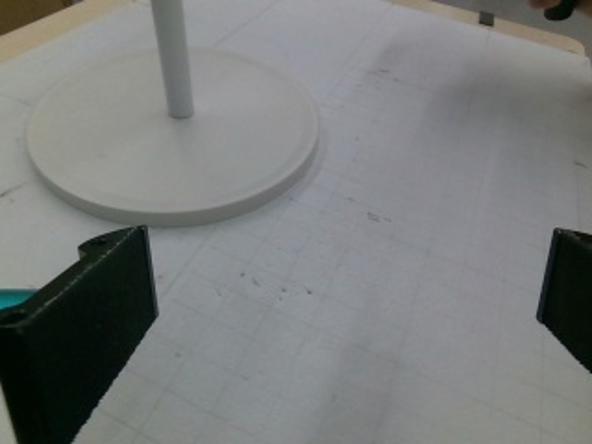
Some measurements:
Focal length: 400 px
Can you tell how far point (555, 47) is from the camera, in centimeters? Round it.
51 cm.
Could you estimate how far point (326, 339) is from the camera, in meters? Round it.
0.20 m from the camera.
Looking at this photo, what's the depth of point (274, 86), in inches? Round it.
The camera is 13 in from point (274, 86).
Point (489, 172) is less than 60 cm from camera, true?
yes
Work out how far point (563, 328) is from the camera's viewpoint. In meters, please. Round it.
Point (563, 328) sits about 0.09 m away.
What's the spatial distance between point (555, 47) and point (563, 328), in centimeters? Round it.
Straight line: 57 cm.
